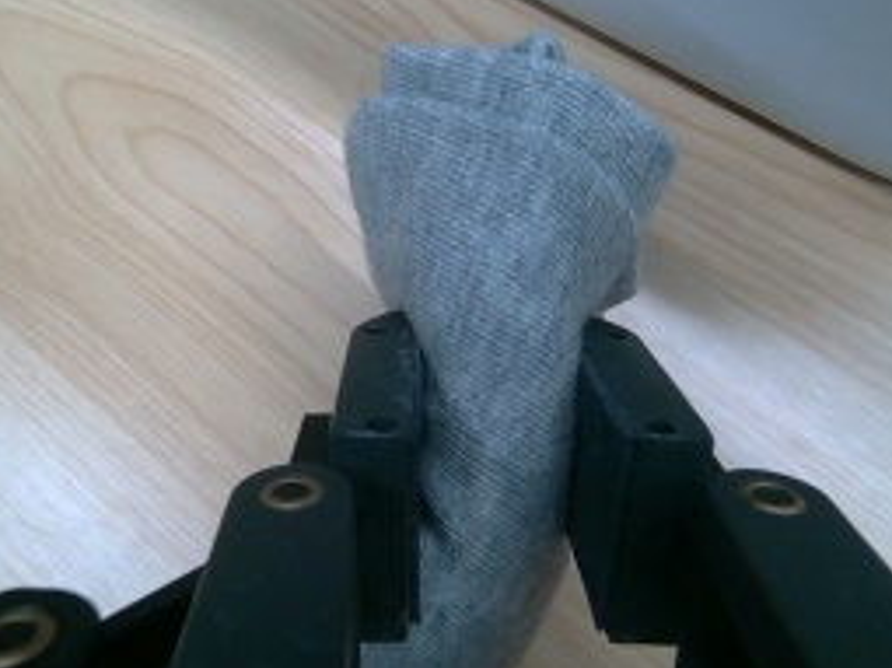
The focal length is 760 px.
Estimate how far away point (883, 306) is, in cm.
14.1
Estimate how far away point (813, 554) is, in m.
0.061
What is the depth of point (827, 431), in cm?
13.5
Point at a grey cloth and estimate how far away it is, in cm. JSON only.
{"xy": [512, 162], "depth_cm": 8.2}
